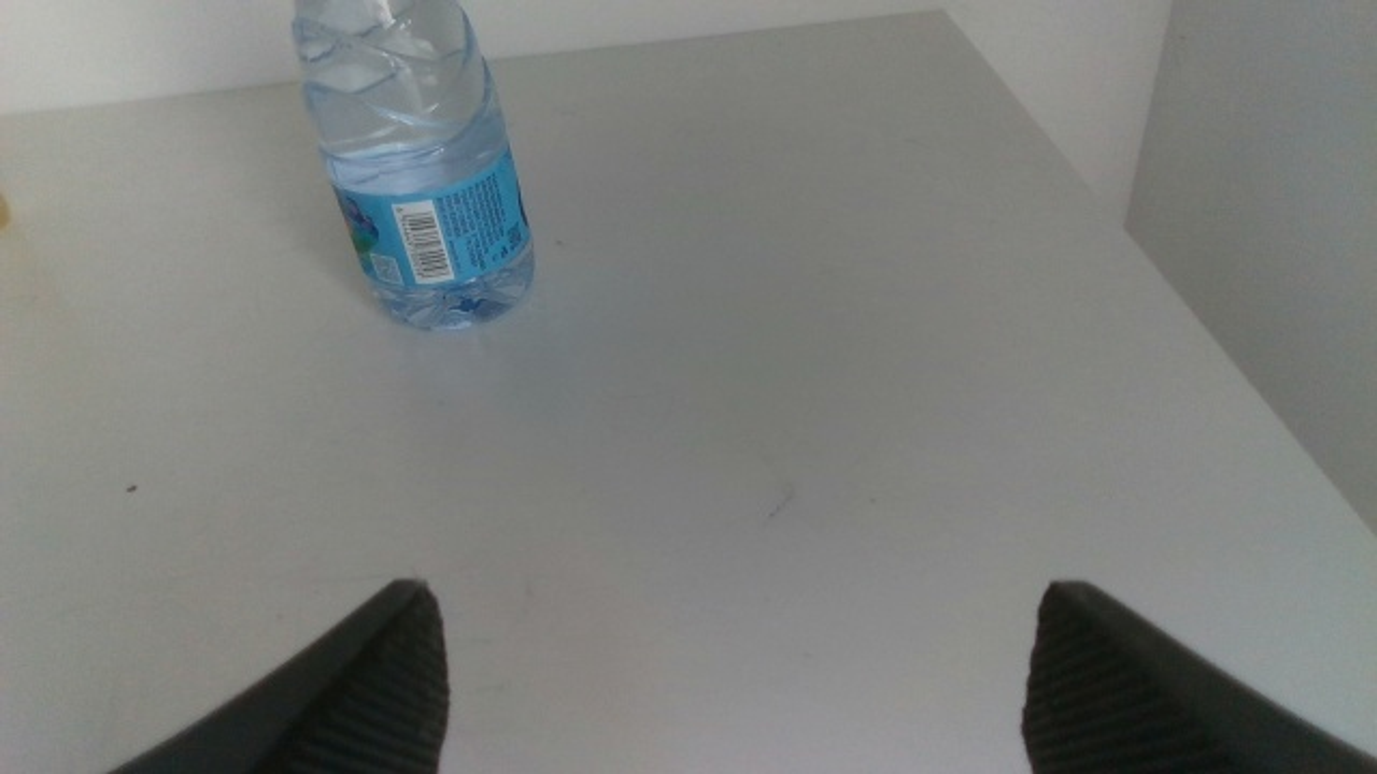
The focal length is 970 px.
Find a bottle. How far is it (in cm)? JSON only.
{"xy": [399, 93], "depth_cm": 32.7}
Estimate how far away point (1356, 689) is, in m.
0.231
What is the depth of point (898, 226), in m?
0.419
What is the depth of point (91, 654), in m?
0.271
